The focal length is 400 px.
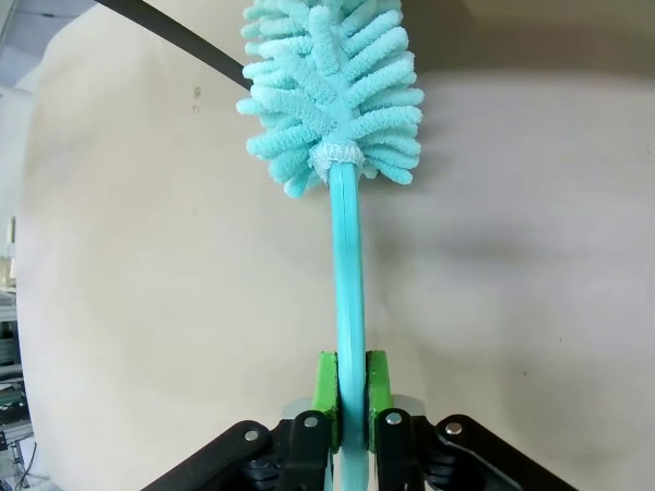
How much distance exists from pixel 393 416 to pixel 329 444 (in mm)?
20

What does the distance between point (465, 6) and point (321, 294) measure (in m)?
0.193

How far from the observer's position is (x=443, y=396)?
0.197 m

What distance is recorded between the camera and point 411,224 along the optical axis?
8.20 inches

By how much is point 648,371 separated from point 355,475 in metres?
0.159

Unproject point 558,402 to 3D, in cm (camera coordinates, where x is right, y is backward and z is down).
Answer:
(11.9, -16.9, 7.9)

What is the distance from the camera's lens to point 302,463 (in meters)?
0.082

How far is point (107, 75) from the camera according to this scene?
349mm

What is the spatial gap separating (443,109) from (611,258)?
0.383ft

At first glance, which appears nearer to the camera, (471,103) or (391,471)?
(391,471)

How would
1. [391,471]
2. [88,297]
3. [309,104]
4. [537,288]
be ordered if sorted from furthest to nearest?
1. [88,297]
2. [537,288]
3. [309,104]
4. [391,471]

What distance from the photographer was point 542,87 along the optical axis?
17.7 centimetres

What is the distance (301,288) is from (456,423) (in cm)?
15.3

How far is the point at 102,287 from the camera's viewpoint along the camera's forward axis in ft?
1.100

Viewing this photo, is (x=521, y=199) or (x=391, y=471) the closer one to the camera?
(x=391, y=471)

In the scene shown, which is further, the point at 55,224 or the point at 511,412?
the point at 55,224

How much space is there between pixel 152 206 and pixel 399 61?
23.9 centimetres

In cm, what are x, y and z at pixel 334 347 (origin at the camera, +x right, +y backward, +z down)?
(0.4, -22.6, 5.9)

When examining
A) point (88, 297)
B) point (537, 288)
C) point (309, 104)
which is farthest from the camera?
point (88, 297)

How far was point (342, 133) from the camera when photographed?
0.138m

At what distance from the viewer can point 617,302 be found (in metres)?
0.158

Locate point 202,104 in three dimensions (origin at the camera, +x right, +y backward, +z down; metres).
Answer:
(-0.094, -0.280, -0.108)

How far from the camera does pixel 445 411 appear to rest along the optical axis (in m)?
0.196
